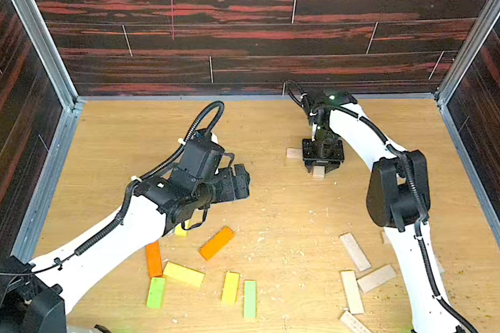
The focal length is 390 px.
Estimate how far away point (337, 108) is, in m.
0.787
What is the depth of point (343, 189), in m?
1.002
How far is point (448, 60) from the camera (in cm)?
113.9
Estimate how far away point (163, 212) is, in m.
0.561
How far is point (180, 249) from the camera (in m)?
0.915
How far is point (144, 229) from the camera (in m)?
0.574
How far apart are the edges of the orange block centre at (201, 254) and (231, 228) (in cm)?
9.1
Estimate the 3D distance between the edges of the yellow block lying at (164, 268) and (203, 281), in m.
0.094
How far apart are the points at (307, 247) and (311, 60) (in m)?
0.542
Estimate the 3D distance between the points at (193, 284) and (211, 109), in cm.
43.0
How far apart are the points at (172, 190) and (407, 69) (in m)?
0.886
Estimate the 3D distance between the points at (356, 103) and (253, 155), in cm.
35.3
